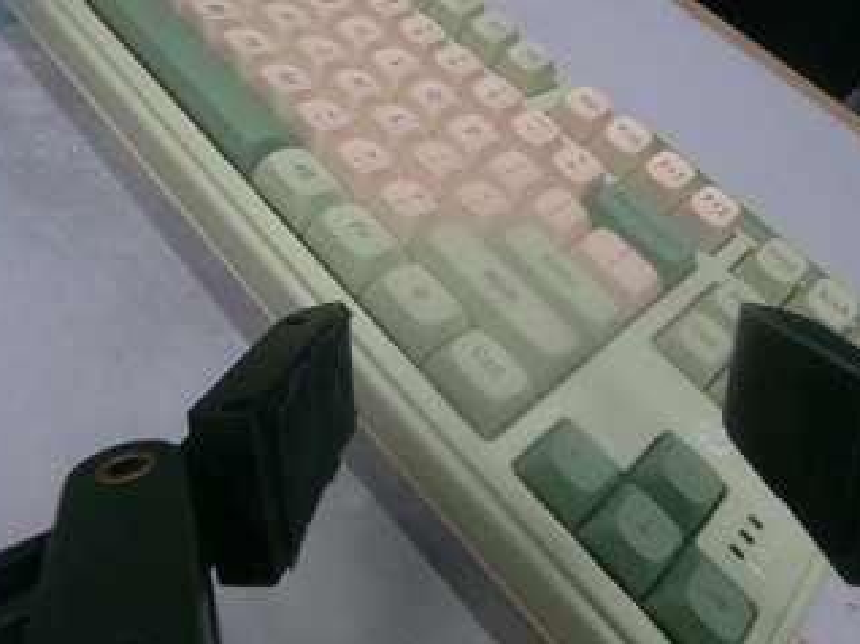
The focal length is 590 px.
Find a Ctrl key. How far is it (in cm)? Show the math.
Position in the image: (471, 372)
Opposite edges: (449, 344), (513, 414)
Size in the image = sqrt((513 - 449)^2 + (414 - 344)^2) = 95 px
Actual size ≈ 2.1 cm
Distance from the camera = focal length * actual size / size in the image = 590 * 2.1 / 95 = 13.0 cm
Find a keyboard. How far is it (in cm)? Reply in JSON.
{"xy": [417, 182], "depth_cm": 16.8}
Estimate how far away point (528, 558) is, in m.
0.119
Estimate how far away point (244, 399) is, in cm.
6.8
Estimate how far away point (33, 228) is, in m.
0.149
